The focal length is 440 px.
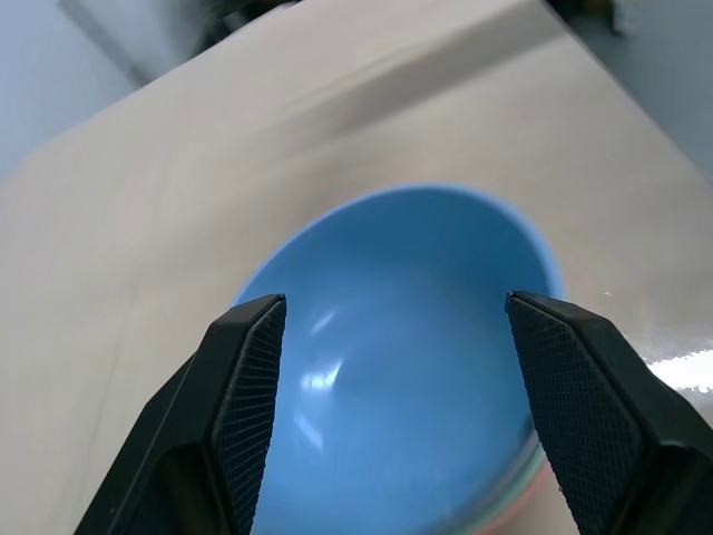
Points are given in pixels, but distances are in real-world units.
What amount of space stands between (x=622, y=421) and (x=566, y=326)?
19 mm

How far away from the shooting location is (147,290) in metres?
0.370

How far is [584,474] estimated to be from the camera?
70 millimetres

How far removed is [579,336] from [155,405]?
6.8 centimetres

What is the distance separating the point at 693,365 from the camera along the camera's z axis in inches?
6.81

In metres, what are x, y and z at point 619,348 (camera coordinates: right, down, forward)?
(0.042, 0.013, 0.069)

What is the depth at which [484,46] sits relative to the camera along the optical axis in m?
0.358

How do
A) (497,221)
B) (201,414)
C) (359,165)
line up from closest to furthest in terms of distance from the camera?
(201,414), (497,221), (359,165)

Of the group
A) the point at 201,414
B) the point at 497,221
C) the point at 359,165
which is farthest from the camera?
the point at 359,165

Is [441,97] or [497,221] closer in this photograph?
[497,221]

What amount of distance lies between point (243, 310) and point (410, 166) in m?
0.246

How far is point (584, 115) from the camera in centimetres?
27.1

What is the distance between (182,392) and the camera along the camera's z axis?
65mm

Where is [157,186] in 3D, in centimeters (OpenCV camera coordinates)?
(-21.7, -9.1, 47.8)

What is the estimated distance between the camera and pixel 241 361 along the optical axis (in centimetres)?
7.0

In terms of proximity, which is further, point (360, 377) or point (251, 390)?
point (360, 377)

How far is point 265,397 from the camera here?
0.082 m

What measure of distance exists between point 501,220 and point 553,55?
9.10 inches

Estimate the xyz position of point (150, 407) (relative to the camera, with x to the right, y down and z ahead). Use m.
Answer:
(-0.030, 0.020, 0.064)

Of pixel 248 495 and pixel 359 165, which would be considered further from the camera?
pixel 359 165

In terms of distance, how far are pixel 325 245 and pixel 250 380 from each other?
0.418ft

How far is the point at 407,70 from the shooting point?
1.273ft

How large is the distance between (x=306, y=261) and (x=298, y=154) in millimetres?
217
